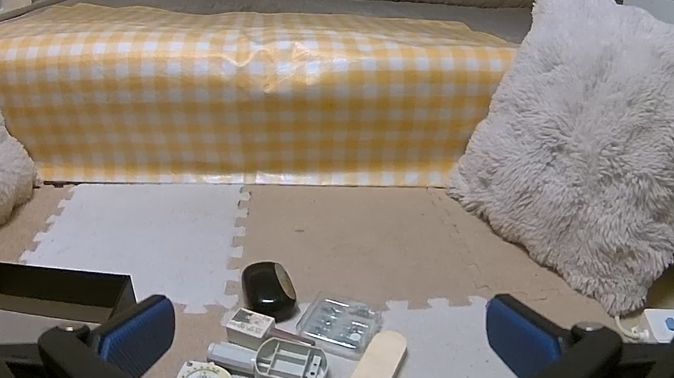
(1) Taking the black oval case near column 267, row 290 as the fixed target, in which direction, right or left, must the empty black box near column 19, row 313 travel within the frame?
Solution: Right
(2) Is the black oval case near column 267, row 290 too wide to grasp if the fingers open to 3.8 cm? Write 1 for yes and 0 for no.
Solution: 1
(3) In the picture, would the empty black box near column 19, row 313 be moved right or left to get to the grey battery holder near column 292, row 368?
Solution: Right
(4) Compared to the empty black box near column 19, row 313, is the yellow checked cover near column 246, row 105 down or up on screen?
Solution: Up
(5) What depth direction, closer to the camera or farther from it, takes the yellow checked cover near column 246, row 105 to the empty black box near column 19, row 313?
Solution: Closer
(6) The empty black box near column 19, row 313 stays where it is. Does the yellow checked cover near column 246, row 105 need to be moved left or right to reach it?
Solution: Left
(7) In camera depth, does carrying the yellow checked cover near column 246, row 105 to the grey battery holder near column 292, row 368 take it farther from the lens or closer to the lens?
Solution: Closer
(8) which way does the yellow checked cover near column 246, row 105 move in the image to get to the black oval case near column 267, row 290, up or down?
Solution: Down
